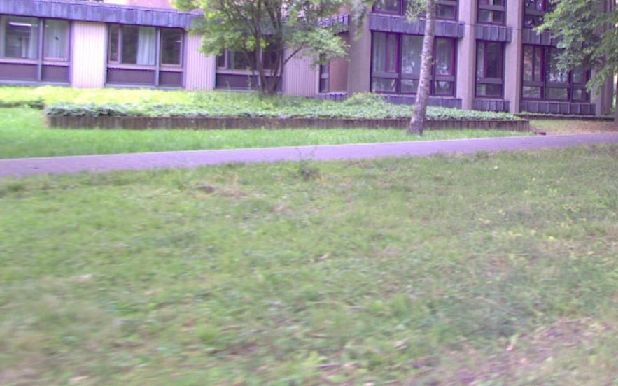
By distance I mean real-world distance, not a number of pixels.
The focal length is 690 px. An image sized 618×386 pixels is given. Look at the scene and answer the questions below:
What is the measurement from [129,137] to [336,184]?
28.2ft

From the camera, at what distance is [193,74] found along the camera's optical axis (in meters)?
30.1

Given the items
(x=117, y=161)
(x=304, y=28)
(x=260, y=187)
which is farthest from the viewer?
(x=304, y=28)

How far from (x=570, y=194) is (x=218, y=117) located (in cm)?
1283

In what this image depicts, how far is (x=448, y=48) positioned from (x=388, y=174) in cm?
1853

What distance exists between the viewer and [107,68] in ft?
95.5

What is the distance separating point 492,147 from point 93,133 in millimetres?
9953

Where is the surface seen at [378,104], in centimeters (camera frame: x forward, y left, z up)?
(2388, -240, 292)

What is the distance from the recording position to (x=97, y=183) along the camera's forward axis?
1041 centimetres

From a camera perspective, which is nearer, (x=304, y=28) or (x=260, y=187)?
(x=260, y=187)

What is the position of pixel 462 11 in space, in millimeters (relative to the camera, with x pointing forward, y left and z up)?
(28481, -6493, 7390)

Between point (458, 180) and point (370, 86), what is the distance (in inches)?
656

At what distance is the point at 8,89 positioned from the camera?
2605 centimetres

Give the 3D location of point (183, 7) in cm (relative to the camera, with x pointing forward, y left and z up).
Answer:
(2651, 468, 675)

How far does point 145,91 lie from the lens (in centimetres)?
2619

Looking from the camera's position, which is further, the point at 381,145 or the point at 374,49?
the point at 374,49

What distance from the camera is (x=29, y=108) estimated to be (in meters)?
23.1

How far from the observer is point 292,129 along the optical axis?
834 inches

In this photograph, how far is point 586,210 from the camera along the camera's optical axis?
8.46 metres

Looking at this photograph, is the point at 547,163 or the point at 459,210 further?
the point at 547,163

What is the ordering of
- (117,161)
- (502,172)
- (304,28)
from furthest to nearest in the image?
(304,28) > (117,161) > (502,172)

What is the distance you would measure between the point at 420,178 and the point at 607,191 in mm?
3138

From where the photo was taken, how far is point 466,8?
28381 mm
